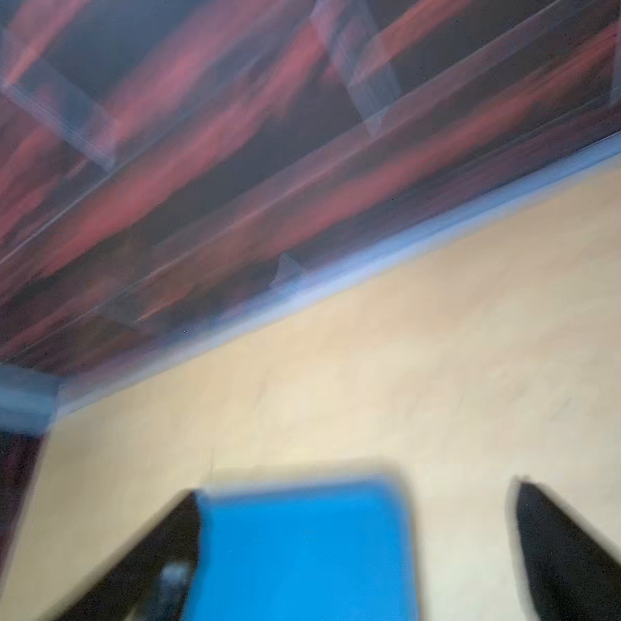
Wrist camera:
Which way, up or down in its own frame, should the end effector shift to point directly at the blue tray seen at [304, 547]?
Down.

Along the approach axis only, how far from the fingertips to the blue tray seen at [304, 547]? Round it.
16 cm.

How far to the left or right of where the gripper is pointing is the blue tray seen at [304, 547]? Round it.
Left: 6 cm.

